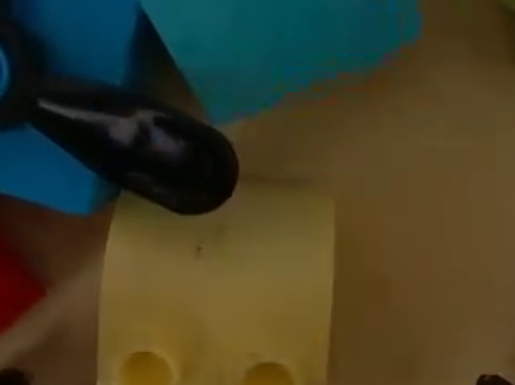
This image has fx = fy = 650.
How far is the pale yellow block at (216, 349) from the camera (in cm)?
8.9
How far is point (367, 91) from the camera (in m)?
0.103
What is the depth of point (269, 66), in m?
0.085
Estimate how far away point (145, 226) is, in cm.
9.1
